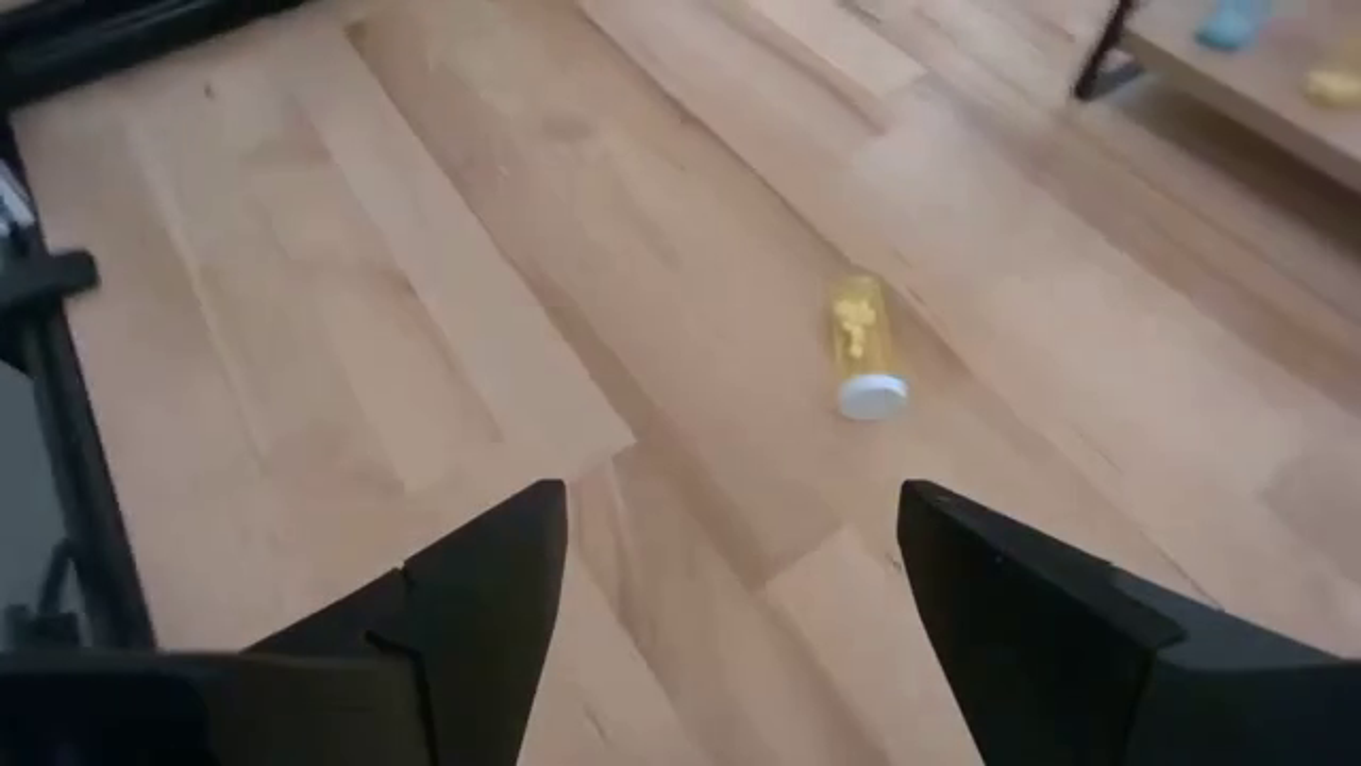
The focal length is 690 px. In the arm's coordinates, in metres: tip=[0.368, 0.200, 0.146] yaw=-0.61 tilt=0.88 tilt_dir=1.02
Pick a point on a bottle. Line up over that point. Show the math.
Bottle: at (864, 350)
Going straight down, the gripper lands at: (737, 662)
Offset right in the image ~ 0.063 m
Offset up in the image ~ 0.133 m
Image right, in the arm's axes = (cos(yaw), sin(yaw)) = (cos(-0.61), sin(-0.61)) = (0.820, -0.573)
Image up, in the arm's axes = (-sin(yaw), cos(yaw)) = (0.573, 0.820)
Move = offset right * image right + offset up * image up = 0.063 * (0.820, -0.573) + 0.133 * (0.573, 0.820) = (0.128, 0.073) m
Target = tip + move = (0.368, 0.200) + (0.128, 0.073) = (0.496, 0.273) m
Distance to move = sqrt(0.128**2 + 0.073**2) = 0.147 m
Lined up already (within 0.02 m)? 0.147 >= 0.02, so no
